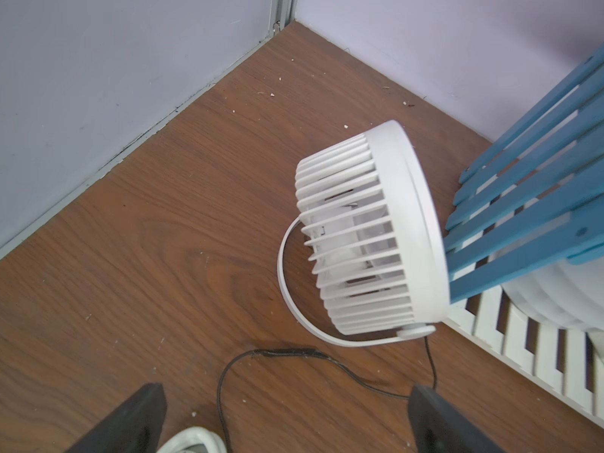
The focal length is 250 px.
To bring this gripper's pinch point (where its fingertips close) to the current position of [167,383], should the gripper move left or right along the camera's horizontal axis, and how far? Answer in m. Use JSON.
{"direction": "left", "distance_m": 0.093}

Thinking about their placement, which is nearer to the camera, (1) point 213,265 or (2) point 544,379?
(1) point 213,265

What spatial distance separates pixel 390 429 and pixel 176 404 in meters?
0.174

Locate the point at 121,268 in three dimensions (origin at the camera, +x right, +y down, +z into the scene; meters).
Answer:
(-0.152, 0.033, 0.201)

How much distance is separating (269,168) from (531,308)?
301 millimetres

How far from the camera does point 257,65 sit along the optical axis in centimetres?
39.1

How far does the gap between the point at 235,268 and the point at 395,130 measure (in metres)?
0.165

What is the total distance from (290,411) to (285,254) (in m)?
0.127

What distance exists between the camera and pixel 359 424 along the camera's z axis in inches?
7.99

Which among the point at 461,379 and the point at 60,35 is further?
the point at 461,379

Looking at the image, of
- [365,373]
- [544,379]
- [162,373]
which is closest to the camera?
[162,373]

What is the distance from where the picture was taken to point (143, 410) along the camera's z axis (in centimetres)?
7.1

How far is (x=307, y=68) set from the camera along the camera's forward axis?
16.46 inches

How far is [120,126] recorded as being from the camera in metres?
0.270

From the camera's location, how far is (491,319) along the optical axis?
10.56 inches

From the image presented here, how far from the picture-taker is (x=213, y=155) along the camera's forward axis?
0.933ft

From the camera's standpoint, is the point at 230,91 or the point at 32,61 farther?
the point at 230,91

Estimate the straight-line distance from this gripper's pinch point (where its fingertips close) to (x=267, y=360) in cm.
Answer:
12.3

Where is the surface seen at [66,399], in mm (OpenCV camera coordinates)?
(-159, 108, 153)

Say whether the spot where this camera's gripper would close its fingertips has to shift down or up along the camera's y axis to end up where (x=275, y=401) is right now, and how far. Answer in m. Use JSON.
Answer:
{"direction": "down", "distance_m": 0.072}

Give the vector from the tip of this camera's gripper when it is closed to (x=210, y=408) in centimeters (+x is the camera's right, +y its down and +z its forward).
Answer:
(-6.1, 7.0, 8.5)

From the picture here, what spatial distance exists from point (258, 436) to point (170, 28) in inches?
14.97

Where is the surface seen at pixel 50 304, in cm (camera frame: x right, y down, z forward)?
(-19.0, 5.5, 17.5)

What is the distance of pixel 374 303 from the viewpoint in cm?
15.5

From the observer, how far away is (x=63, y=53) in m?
0.201

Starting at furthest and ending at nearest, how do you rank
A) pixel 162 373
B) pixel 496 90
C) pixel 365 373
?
pixel 496 90, pixel 365 373, pixel 162 373

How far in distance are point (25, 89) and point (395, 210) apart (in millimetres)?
281
